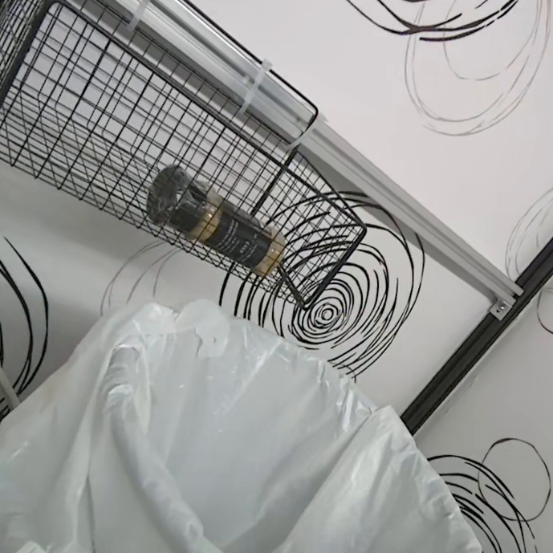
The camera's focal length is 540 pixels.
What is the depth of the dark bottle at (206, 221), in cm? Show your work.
True size: about 11.1 cm
Edges: (152, 183), (273, 268)
Size in the image = sqrt((273 - 152)^2 + (268 - 183)^2) = 148 px
Distance = focal length * true size / size in the image = 540 * 11.1 / 148 = 40.5 cm
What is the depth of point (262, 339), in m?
0.412
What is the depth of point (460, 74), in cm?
62.8
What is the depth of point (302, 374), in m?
0.436
